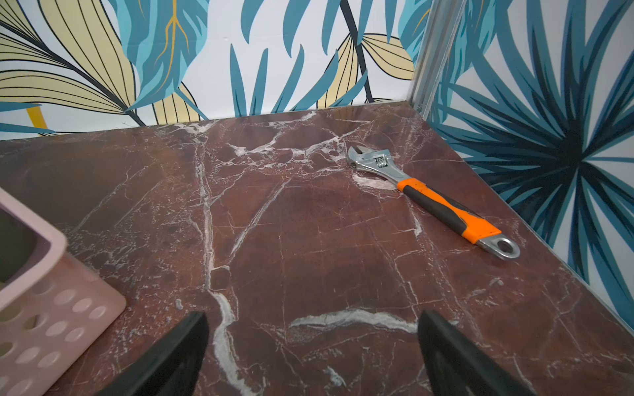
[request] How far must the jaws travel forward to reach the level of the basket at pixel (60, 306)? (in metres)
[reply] Roughly 0.030 metres ahead of the tips.
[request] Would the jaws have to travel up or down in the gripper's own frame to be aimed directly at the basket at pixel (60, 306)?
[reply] Move down.
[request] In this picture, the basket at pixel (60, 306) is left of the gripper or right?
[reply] Pretty sure it's left.
